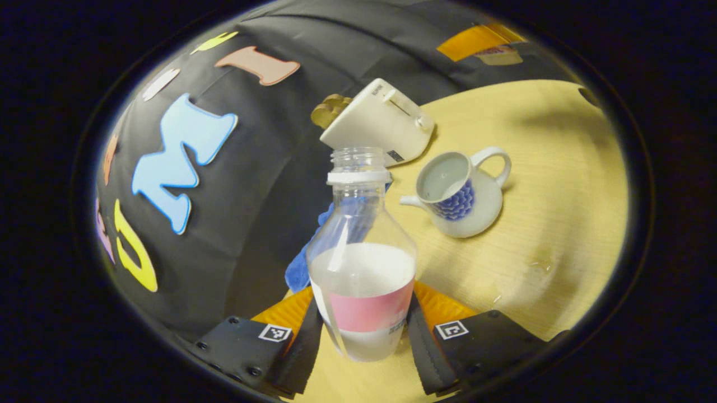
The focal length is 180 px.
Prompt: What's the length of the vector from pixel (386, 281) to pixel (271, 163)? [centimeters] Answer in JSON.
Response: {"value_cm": 43}

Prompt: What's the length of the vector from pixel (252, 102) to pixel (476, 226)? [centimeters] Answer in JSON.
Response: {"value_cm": 56}

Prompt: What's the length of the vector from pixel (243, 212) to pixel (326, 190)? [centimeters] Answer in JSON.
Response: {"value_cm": 24}

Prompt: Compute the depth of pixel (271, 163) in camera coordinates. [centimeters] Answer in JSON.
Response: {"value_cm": 40}

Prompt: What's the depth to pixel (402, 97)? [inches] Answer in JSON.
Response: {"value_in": 10}

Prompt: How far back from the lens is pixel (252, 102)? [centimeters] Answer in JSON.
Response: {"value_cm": 34}

